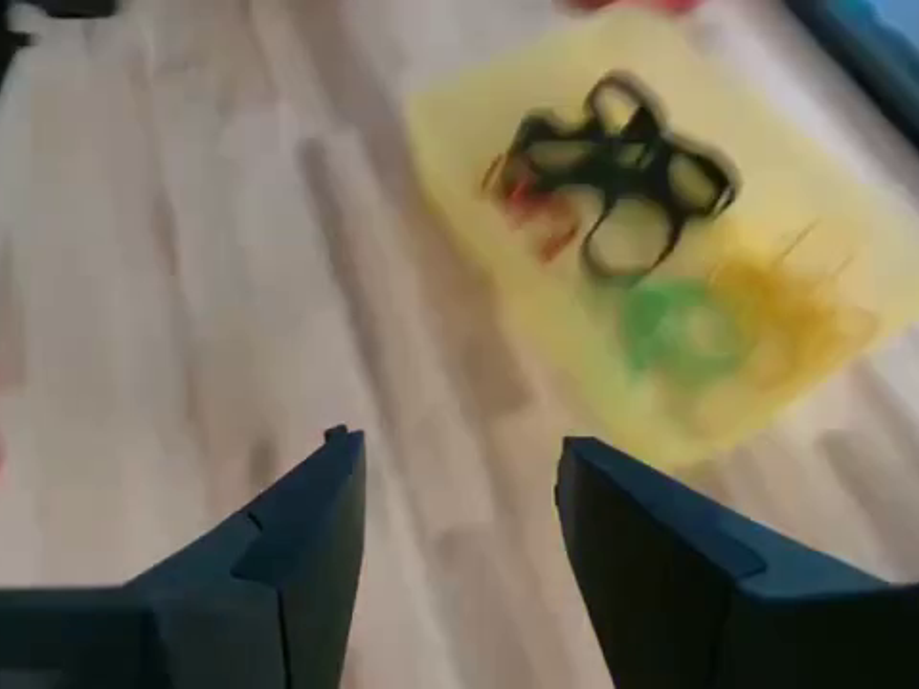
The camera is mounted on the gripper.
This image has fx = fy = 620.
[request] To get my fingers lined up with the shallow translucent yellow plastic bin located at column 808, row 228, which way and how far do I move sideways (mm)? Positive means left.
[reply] -223
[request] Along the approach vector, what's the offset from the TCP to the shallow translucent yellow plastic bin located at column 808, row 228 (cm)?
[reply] 27.0
